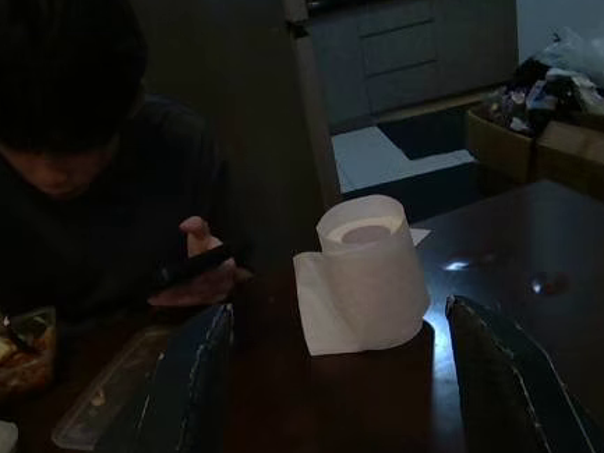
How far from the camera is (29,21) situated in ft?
1.63

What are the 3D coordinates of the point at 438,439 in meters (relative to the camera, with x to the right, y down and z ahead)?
(0.095, 0.150, 0.391)

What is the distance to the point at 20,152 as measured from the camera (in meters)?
0.55

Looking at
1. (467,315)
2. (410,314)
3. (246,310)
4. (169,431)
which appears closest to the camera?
(169,431)

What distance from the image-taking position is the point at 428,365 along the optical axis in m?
0.46

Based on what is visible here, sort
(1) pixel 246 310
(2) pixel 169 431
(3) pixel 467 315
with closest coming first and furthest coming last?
(2) pixel 169 431, (3) pixel 467 315, (1) pixel 246 310

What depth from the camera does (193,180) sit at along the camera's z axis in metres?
0.73

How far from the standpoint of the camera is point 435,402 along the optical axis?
16.68 inches

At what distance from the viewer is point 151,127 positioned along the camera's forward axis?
71.2 centimetres

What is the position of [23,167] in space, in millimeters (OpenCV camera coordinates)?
(-292, -61, 586)

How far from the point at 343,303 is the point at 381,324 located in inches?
1.44

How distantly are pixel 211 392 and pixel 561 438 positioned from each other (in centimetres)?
5.0

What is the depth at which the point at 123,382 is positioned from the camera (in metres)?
0.52

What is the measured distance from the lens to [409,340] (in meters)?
0.49

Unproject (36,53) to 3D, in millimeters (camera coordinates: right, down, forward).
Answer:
(-235, -153, 499)

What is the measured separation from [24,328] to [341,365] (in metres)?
0.35

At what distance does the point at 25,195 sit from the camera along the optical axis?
0.66 m

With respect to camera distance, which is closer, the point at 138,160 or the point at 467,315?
the point at 467,315

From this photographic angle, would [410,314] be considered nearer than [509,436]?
No

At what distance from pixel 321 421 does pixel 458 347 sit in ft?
1.14

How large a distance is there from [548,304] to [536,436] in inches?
18.47

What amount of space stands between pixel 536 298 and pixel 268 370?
250 millimetres

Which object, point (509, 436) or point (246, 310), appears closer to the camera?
point (509, 436)
